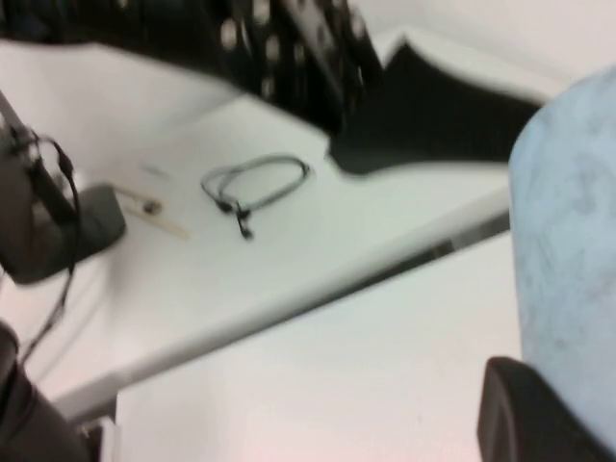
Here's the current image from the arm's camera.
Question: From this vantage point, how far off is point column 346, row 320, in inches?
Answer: 21.1 inches or so.

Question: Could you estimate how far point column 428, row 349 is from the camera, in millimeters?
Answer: It's roughly 479 millimeters from the lens.

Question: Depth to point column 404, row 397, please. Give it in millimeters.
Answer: It's about 447 millimeters away.

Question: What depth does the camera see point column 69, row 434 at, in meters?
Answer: 0.435 meters or so.

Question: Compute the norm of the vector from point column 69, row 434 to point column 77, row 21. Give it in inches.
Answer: 13.0 inches or so.

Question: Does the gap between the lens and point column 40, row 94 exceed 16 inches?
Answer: yes

